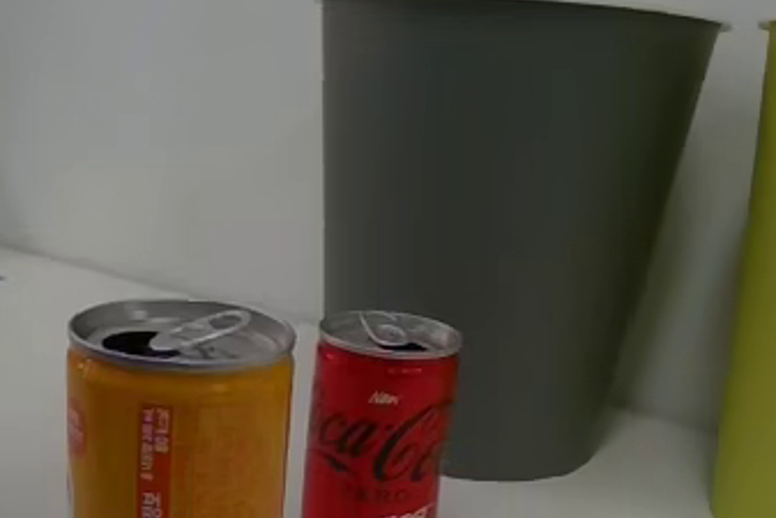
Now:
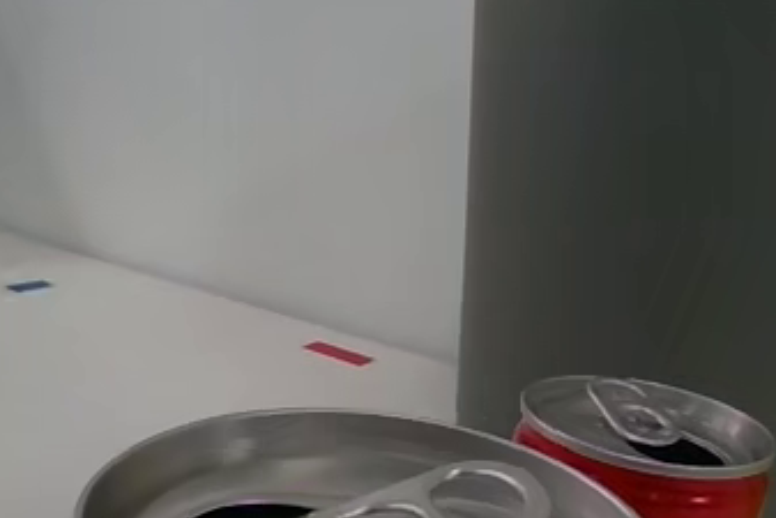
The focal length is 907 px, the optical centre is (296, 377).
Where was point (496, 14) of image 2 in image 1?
[333, 72]
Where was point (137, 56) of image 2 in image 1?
[71, 82]
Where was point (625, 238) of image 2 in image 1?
[419, 227]
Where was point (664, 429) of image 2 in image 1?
[401, 337]
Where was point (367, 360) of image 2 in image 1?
hidden
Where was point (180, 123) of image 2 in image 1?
[110, 139]
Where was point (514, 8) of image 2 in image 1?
[343, 69]
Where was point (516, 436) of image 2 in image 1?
[318, 345]
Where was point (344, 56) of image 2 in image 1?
[243, 86]
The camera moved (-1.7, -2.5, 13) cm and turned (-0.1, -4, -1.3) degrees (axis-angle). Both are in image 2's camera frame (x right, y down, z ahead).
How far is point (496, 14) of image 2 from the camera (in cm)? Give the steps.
Match in image 1: (333, 72)
Lens distortion: small
With the camera's turn undone = (333, 72) rotated by (0.1, 4, 1.3) degrees = (404, 70)
Parallax in x = 404 - 496 = -92 px
Pixels from centre = 404 - 296 = 108 px
Depth = (focal length * move right - pixels from centre * move ahead) / parallax = (907 * (-1.7) - 108 * 13) / (-92) = (-1541.9 - 1404) / (-92) = -2945.9 / (-92) = 32.0 cm
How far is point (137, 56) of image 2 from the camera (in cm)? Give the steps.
Match in image 1: (71, 82)
Lens distortion: small
With the camera's turn undone = (71, 82) rotated by (0.1, 4, 1.3) degrees = (144, 80)
Parallax in y = 80 - 56 = 24 px
Pixels from centre = 80 - 377 = -297 px
Depth = (focal length * move down - pixels from centre * move ahead) / parallax = (907 * (-2.5) - (-297) * 13) / 24 = (-2267.5 - (-3861)) / 24 = 1593.5 / 24 = 66.4 cm
